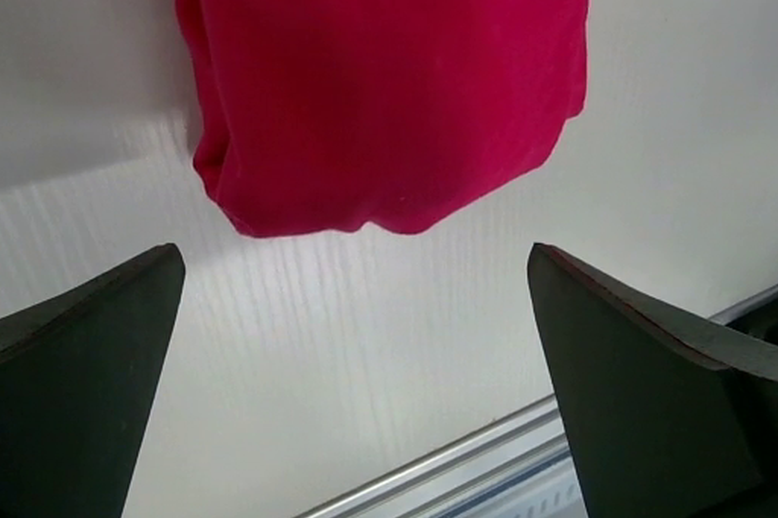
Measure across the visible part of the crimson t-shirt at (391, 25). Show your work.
Real span: about 11.0 cm
Opposite edges: (181, 25), (585, 25)
Span in pixels = 585 - 181 = 404 px
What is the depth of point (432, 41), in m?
0.136
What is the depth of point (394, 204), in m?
0.155
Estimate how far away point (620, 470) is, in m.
0.100
